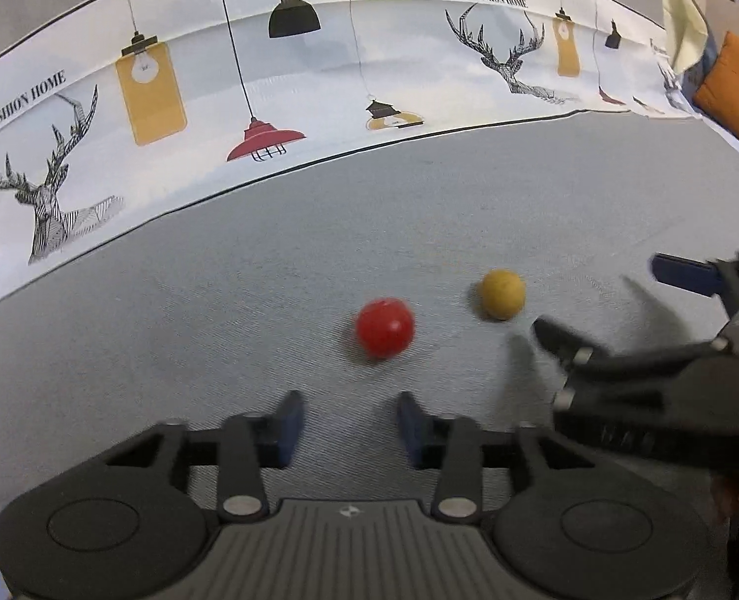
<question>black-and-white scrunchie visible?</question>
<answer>no</answer>
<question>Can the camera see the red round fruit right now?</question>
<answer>yes</answer>
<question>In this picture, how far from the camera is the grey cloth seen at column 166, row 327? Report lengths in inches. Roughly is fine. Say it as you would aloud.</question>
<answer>eight inches</answer>
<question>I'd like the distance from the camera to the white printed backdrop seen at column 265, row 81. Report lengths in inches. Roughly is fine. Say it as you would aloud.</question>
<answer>thirteen inches</answer>
